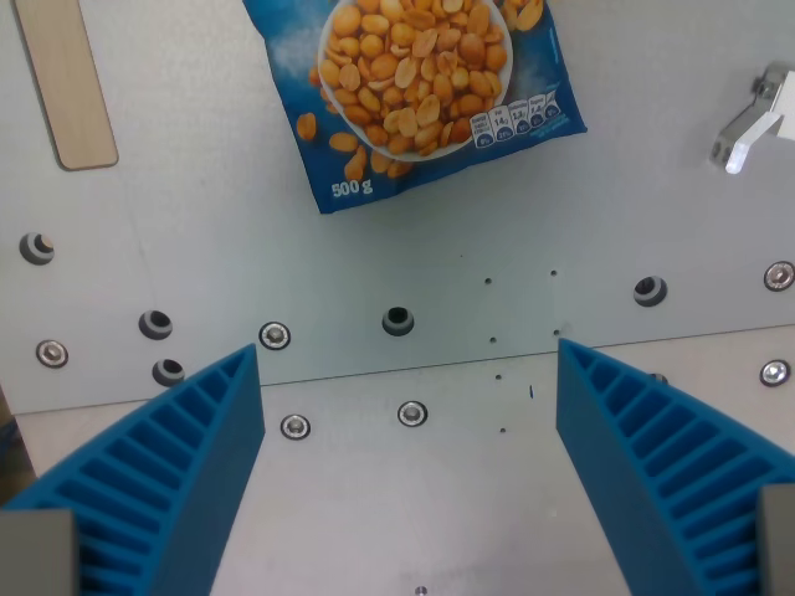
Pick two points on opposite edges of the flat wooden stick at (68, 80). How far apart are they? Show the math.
True size ≈ 3.1 cm
Edge pixels: (36, 89), (96, 74)
Size in pixels = sqrt((96 - 36)^2 + (89 - 74)^2) = 62 px
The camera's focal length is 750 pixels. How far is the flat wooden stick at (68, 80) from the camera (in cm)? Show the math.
Depth = focal length * true size / size in pixels = 750 * 3.1 / 62 = 37.5 cm
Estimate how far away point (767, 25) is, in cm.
36.1
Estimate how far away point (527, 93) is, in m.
0.351
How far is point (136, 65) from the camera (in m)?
0.366
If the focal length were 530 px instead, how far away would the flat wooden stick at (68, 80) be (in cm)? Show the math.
Depth = focal length * true size / size in pixels = 530 * 3.1 / 62 = 26.5 cm
